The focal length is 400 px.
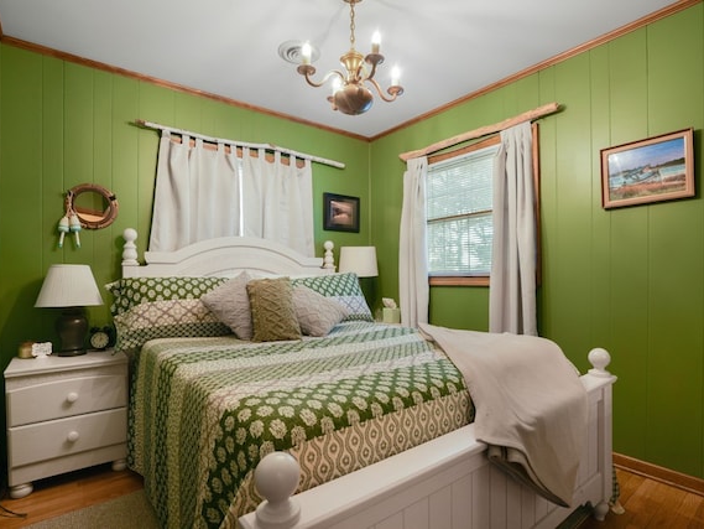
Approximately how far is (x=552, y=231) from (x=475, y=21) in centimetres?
138

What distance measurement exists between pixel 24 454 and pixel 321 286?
1843mm

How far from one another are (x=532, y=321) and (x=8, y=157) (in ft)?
11.2

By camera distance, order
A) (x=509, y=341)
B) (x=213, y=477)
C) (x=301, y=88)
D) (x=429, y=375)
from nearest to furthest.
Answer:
(x=213, y=477) < (x=429, y=375) < (x=509, y=341) < (x=301, y=88)

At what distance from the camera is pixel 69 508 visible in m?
1.98

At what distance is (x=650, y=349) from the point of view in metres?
2.22

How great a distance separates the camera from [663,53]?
2170mm

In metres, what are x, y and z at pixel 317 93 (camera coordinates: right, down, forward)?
(-0.27, -1.33, 3.14)

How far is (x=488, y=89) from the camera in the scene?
3.03 meters

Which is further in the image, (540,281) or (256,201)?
(256,201)

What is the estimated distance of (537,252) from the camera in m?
2.73

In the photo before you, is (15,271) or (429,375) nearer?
(429,375)

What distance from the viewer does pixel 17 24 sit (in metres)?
2.31

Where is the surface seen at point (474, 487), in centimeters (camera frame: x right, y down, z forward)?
(36, 66, 119)

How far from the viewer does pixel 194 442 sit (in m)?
1.30

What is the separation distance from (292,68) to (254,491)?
262cm

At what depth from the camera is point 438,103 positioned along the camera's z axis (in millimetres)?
3320

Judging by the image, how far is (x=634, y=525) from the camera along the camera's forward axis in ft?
5.80

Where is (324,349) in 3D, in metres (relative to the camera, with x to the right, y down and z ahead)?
(-0.13, 0.41, 1.91)

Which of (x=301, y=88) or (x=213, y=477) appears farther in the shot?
(x=301, y=88)

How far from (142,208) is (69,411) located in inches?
54.1

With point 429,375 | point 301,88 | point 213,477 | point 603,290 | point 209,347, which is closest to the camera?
point 213,477

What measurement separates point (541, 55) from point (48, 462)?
3.74 m
